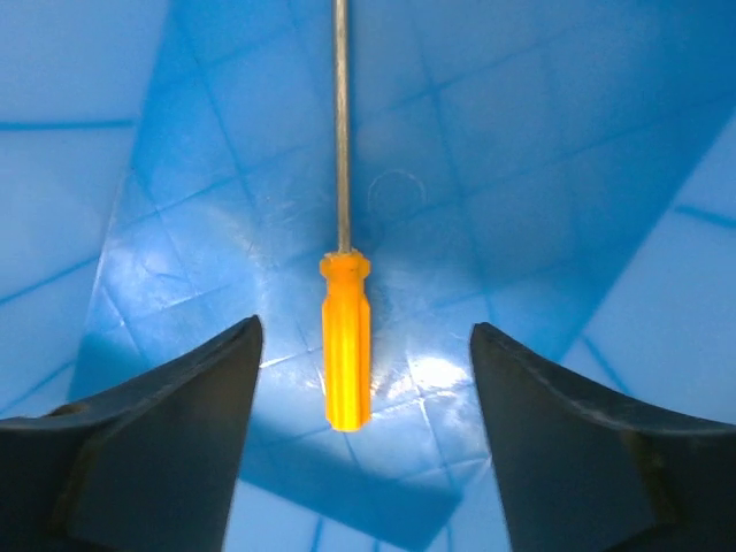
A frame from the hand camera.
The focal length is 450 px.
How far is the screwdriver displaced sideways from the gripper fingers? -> Left 0.7 centimetres
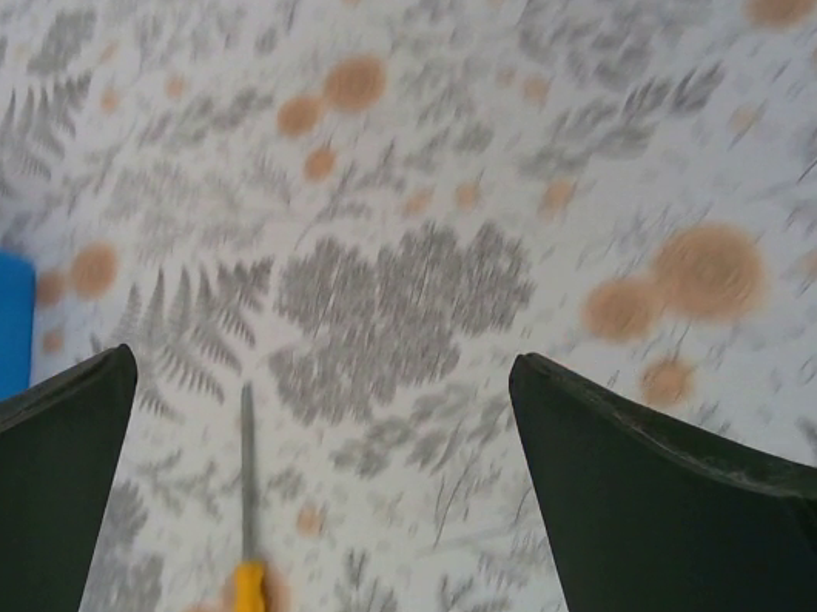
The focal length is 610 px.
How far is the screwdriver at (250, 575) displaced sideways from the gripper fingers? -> Left 3.8 centimetres
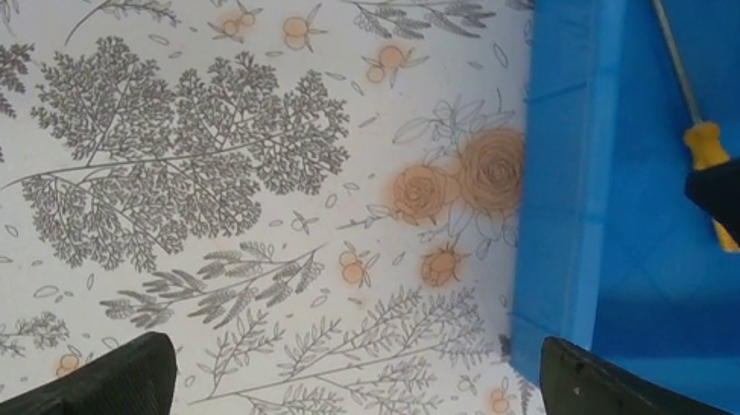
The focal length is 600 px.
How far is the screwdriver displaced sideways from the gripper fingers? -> Right 17.5 centimetres
